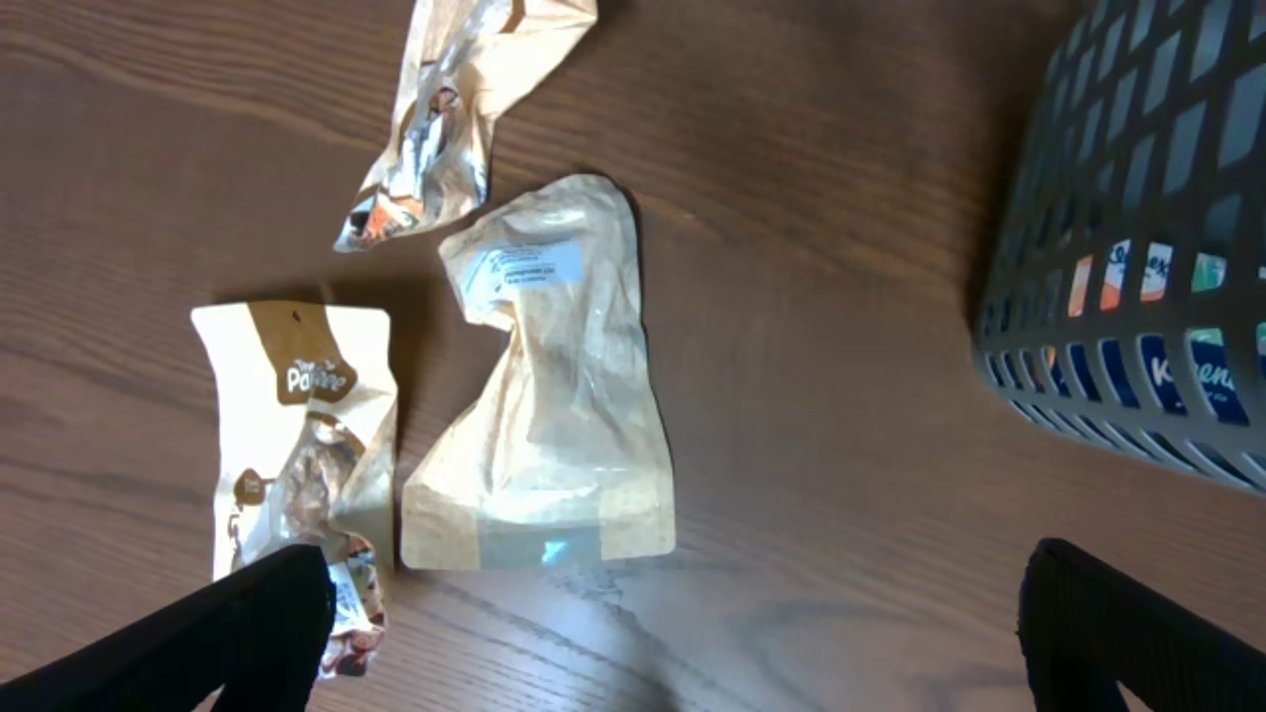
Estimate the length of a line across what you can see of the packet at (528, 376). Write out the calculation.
True size ~ 20.9 cm
Edge pixels: (517, 200), (540, 565)
Size in the image = sqrt((540 - 517)**2 + (565 - 200)**2) = 366 px
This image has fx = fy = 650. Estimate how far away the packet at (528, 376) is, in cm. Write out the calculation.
Distance from the camera = focal length * true size / size in the image = 650 * 20.9 / 366 = 37.1 cm
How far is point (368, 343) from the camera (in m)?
0.348
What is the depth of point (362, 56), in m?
0.410
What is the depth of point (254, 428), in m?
0.399
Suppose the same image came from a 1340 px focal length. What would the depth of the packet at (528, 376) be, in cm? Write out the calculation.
Distance from the camera = focal length * true size / size in the image = 1340 * 20.9 / 366 = 76.5 cm
